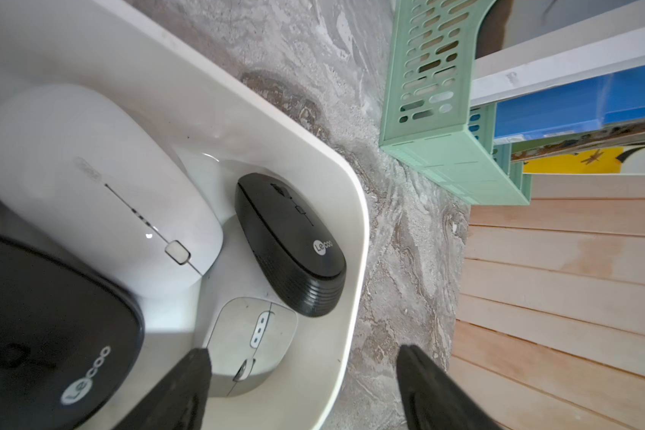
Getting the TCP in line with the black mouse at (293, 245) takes 6 mm to the left and 7 mm up.
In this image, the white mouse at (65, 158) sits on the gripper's left.
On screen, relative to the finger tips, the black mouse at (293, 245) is higher.
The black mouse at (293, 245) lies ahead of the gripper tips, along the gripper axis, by 58 mm.
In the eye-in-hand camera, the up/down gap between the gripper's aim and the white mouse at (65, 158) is 58 mm up.
